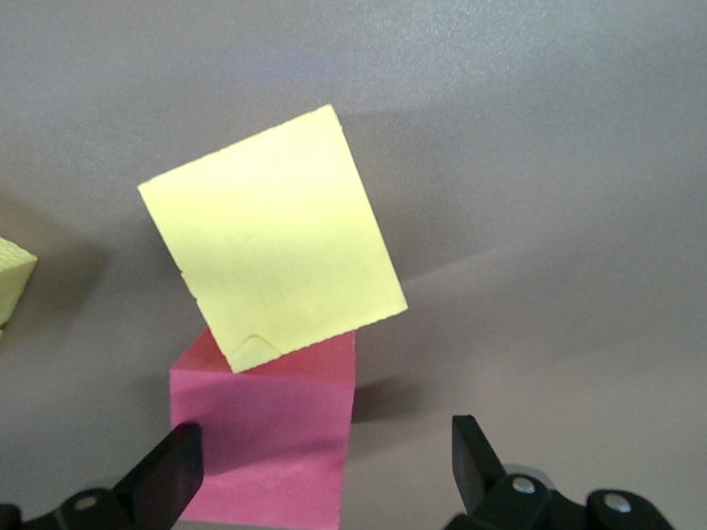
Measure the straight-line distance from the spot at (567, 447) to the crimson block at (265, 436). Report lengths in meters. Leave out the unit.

0.16

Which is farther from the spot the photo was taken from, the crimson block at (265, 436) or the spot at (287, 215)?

crimson block at (265, 436)

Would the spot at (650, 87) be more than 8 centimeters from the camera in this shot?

yes

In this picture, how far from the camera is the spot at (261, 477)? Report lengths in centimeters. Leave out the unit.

15

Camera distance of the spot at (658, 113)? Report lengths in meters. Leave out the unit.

0.17

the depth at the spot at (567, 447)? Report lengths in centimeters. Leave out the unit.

22

